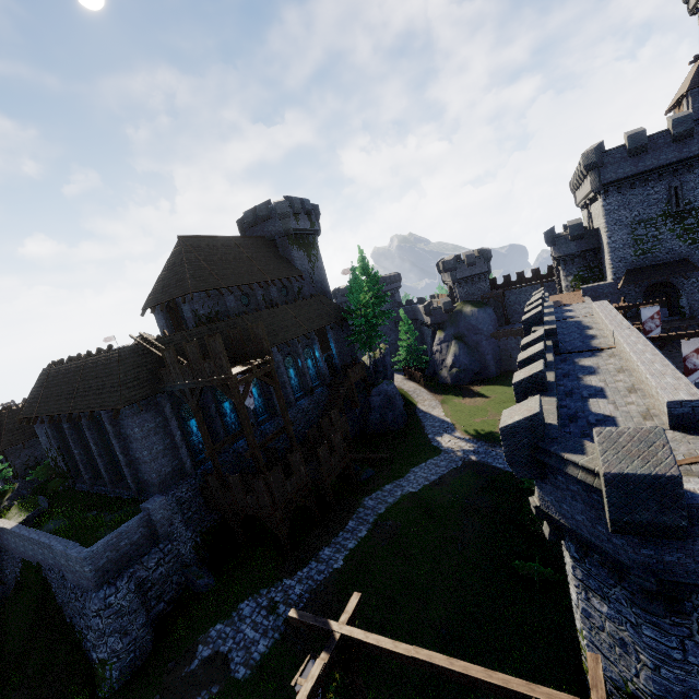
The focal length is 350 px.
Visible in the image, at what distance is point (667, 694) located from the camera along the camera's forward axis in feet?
31.7

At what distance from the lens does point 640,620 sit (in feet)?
31.7

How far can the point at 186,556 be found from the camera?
20.2 m

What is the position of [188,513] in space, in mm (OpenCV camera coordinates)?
(-9896, 10097, 21469)

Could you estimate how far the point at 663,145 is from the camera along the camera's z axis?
3055 cm

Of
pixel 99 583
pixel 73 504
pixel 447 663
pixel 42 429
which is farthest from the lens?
pixel 42 429

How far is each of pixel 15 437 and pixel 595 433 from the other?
46.1 meters

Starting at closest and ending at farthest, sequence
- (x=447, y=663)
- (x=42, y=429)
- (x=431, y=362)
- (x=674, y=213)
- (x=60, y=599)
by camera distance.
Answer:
(x=447, y=663) → (x=60, y=599) → (x=42, y=429) → (x=674, y=213) → (x=431, y=362)

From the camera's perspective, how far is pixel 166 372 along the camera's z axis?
20609 mm

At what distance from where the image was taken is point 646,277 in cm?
3328

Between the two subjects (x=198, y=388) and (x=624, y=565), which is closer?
(x=624, y=565)

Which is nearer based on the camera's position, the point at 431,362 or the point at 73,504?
the point at 73,504

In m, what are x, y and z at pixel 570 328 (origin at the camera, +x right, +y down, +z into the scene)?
(16.52, -1.59, 26.11)

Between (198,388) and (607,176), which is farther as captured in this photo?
(607,176)

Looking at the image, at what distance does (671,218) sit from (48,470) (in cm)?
5996

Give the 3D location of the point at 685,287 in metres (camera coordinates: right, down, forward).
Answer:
(31.38, -5.77, 32.66)

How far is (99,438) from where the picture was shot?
22.4 metres

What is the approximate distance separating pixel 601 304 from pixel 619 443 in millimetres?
22958

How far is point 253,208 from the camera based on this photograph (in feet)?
134

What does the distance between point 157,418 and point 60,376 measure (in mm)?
10217

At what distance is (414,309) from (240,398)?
51.8m

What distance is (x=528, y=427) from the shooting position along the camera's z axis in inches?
421

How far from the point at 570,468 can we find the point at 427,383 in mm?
42392
